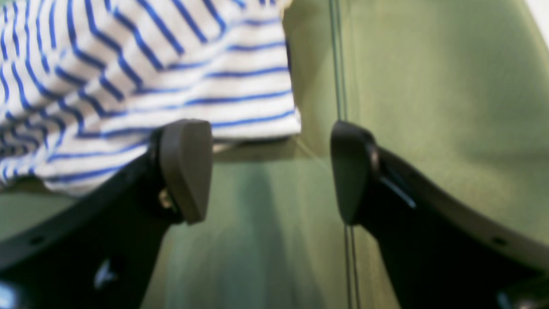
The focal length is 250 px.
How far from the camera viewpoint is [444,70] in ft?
0.648

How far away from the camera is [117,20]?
0.202 meters

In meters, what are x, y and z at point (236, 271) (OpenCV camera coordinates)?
(-0.026, 0.080, 0.166)

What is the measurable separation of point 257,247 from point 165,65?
171mm

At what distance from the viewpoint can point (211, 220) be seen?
178 millimetres

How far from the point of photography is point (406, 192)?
67 millimetres

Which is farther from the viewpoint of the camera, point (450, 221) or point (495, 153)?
point (495, 153)

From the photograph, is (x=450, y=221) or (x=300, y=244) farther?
(x=300, y=244)

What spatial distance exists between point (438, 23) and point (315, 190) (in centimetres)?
18.0

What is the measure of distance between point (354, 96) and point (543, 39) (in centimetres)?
15.8

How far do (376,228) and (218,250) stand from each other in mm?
124

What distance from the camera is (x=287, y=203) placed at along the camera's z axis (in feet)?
0.581

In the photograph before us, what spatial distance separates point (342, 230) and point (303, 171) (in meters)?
0.049

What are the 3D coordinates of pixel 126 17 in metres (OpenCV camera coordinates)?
(-0.124, -0.114, 0.203)

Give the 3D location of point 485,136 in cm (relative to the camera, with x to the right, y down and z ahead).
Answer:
(15.3, -1.3, 17.8)

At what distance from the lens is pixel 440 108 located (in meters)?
0.188

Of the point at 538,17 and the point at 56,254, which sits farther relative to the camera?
the point at 538,17

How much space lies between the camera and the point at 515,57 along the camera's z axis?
19.3cm

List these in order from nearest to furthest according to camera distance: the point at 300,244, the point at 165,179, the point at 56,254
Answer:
1. the point at 56,254
2. the point at 165,179
3. the point at 300,244

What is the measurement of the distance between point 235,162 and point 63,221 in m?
0.137

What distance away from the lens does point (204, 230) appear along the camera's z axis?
17.7cm

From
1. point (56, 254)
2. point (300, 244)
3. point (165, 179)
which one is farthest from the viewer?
point (300, 244)

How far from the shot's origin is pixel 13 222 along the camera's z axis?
19.6 cm
